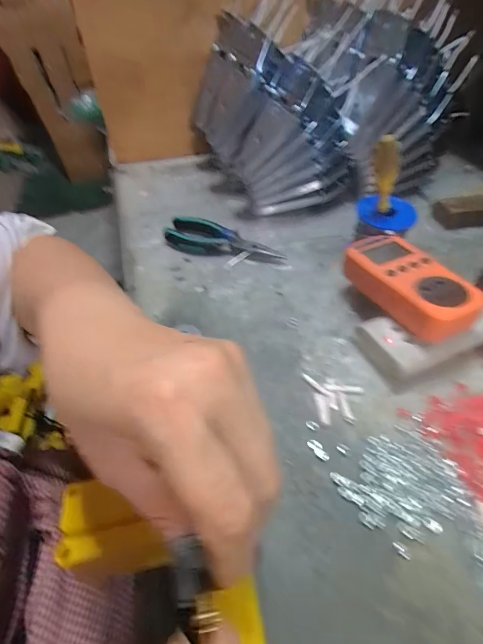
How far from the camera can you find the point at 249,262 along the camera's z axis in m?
0.41

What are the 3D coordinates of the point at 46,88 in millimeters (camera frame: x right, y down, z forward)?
(-909, -1085, 1572)

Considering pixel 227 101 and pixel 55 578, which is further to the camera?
pixel 227 101

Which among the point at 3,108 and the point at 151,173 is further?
the point at 3,108

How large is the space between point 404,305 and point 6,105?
105.58 inches

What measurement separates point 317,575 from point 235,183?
47.2cm

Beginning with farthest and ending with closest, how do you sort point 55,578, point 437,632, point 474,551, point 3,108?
point 3,108, point 55,578, point 474,551, point 437,632

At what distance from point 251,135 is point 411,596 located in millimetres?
484

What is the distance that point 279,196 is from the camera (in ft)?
1.53

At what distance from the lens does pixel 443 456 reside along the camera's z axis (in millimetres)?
263

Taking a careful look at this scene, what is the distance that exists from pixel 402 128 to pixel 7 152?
8.144 ft

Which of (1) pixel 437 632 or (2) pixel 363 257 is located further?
(2) pixel 363 257

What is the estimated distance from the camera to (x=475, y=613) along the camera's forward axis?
0.668 feet

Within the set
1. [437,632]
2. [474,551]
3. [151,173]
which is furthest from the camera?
[151,173]

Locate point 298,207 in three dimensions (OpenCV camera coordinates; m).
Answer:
(0.081, -0.163, 0.482)

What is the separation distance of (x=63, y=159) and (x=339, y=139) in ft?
6.85

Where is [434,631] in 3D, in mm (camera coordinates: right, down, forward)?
(114, 183, 200)

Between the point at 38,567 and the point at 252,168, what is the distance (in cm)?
45.9

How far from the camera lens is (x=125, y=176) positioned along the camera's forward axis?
0.55 m

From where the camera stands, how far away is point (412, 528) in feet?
0.76

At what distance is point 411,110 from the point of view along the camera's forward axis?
42.9cm

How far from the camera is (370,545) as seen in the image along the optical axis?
0.747 feet

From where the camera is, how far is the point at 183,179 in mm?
555
